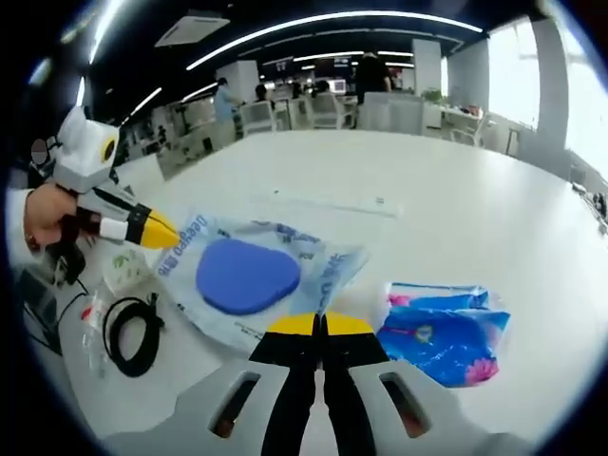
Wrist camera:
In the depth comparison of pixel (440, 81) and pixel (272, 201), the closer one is pixel (272, 201).
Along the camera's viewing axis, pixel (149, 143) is 11 feet out.
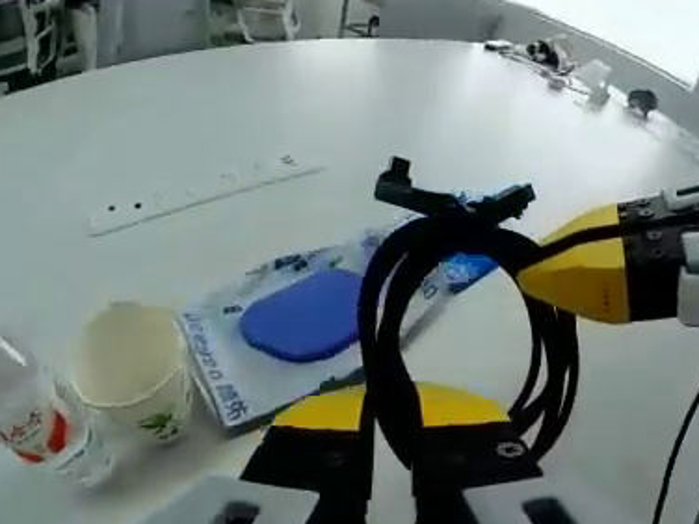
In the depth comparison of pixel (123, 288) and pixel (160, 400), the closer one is pixel (160, 400).
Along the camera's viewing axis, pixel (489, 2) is 7 feet out.
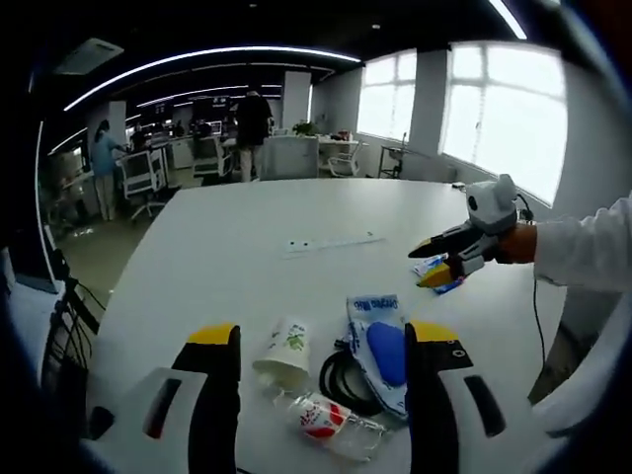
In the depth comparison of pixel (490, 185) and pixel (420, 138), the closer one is pixel (490, 185).
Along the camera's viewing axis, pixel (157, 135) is 7 feet out.
